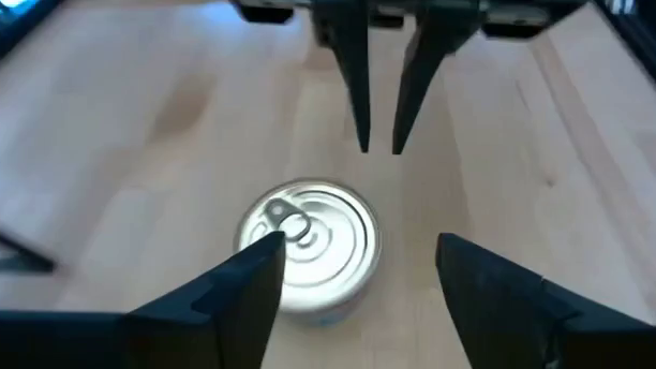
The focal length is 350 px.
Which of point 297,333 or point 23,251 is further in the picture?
point 23,251

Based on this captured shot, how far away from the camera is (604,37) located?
37.6 cm

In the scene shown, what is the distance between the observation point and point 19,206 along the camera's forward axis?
0.986 ft

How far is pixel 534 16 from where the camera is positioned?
0.176 meters

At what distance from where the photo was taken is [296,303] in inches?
7.50

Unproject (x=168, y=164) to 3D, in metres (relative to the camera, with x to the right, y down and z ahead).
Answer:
(-0.145, -0.018, 0.315)

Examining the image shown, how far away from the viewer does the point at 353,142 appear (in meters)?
0.311

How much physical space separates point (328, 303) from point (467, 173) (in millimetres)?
161

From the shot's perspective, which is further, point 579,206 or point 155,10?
point 155,10

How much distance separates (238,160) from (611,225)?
0.958 feet

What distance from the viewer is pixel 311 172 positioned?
29.4 cm

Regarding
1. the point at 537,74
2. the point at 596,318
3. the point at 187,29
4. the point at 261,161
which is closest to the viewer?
the point at 596,318

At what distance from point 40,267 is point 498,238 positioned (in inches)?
13.43

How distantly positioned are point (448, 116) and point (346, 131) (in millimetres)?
95

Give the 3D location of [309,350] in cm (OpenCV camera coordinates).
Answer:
(-1.1, 10.0, 20.9)

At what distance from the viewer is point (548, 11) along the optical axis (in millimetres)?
170

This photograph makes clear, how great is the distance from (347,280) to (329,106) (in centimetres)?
19.6

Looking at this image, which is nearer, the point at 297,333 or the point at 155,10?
the point at 297,333

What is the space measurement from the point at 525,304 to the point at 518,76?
1.128 ft

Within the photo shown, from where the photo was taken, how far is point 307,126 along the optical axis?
0.328m

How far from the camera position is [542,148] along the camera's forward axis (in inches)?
11.31

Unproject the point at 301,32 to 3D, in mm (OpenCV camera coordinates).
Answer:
(-32, -185, 425)

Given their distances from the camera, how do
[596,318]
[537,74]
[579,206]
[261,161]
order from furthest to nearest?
[537,74], [261,161], [579,206], [596,318]
